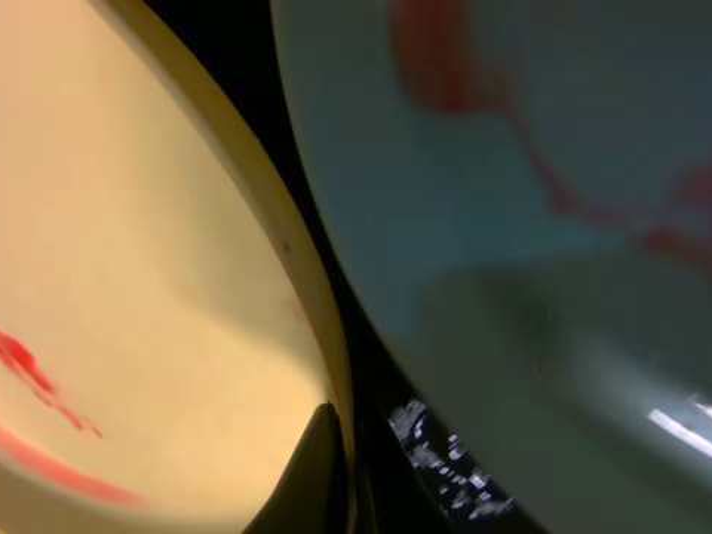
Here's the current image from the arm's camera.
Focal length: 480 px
1. The point at (537, 147) is less than 4 centimeters from camera, true? (yes/no)
No.
2. If I'm looking through this camera, how far away is the point at (626, 189), in centimetres?
7.7 centimeters.
3. How far would I have to move to get from the point at (488, 83) to the point at (659, 104) in a straight line, in centimetres?
2.5 centimeters.
